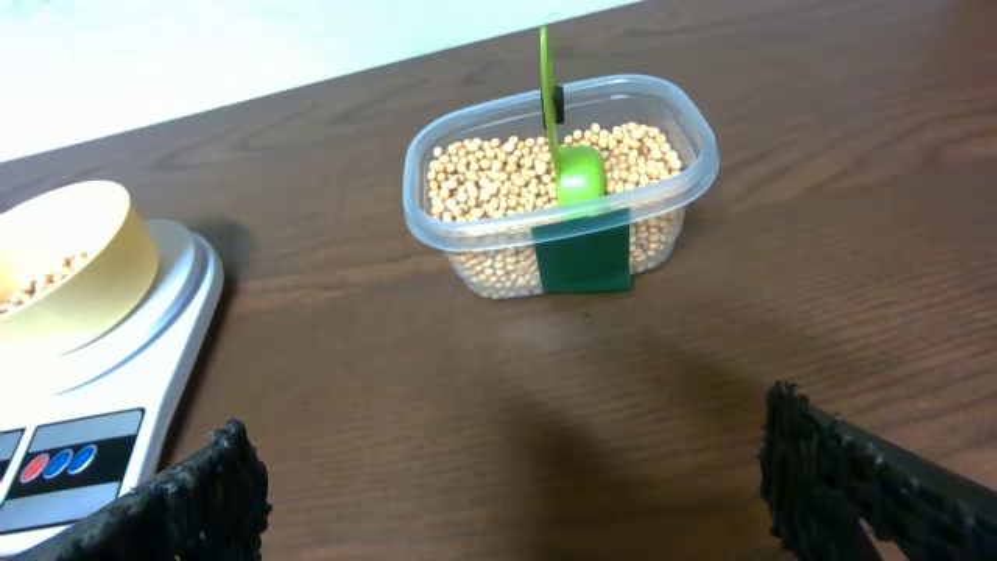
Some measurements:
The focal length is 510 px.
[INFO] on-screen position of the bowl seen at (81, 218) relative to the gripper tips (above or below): above
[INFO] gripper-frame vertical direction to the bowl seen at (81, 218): down
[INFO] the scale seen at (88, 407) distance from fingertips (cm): 29.3
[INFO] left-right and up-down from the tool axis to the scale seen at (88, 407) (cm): left by 22.7 / down by 11.0
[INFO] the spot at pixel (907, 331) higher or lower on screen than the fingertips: higher
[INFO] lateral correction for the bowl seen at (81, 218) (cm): left by 27.7
